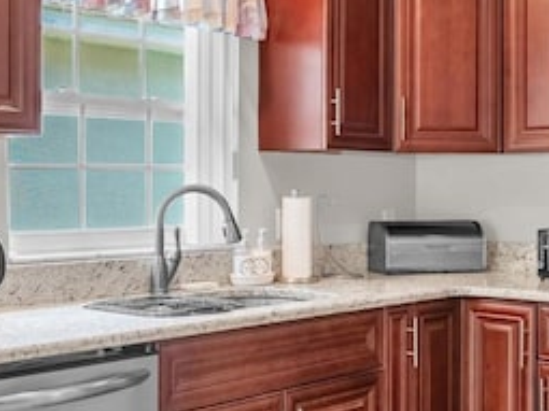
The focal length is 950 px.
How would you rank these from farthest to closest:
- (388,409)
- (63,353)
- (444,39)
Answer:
1. (444,39)
2. (388,409)
3. (63,353)

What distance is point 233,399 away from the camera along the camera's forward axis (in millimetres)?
2619

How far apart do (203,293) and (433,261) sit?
3.60 ft

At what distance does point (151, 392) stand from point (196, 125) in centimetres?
136

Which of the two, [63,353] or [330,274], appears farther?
[330,274]

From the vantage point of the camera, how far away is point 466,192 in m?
4.18

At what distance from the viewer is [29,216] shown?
2.99 meters

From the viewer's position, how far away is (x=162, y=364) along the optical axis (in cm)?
243

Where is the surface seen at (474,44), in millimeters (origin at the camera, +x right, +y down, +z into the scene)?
(787, -634, 3724)

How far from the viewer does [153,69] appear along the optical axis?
338 centimetres

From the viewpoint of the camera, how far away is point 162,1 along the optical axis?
3.16 meters

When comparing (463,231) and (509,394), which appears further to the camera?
(463,231)

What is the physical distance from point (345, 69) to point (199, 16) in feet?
1.96

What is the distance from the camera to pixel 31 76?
2540 millimetres

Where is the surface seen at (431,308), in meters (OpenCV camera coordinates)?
(0.54, 0.36, 3.29)

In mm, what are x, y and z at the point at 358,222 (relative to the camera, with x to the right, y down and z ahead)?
(358, 73, 4052)

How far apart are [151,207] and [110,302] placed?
20.3 inches

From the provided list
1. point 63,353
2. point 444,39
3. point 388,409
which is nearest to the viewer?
point 63,353

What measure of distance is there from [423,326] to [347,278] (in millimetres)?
548

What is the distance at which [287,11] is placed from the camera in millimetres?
3557

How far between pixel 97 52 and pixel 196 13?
362mm

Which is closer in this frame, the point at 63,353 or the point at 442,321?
the point at 63,353

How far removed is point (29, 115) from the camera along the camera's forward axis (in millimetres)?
2541
